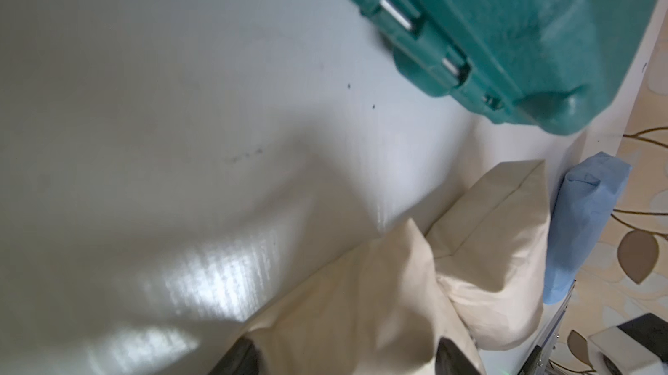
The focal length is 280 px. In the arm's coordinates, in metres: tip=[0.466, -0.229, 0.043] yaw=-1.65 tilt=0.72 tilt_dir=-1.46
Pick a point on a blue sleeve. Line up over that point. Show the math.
Blue sleeve: pixel (576, 223)
Spot straight below the gripper: (346, 352)
Gap right in the image ~ 0.307 m
Gap up in the image ~ -0.046 m, after correcting for the viewing angle (in raw pixels, the point is above the landing spot)
Image right, in the arm's axes = (cos(yaw), sin(yaw)) = (cos(-1.65), sin(-1.65)) = (-0.079, -0.997)
Image up, in the arm's axes = (-sin(yaw), cos(yaw)) = (0.997, -0.079)
Move = gap right * image right + gap up * image up = 0.307 * (-0.079, -0.997) + (-0.046) * (0.997, -0.079) = (-0.070, -0.302) m
New position = tip + move = (0.466, -0.229) + (-0.070, -0.302) = (0.396, -0.531) m
Length of the move = sqrt((-0.070)**2 + (-0.302)**2) = 0.310 m
Lined up to begin with (within 0.02 m)? 0.310 >= 0.02, so no
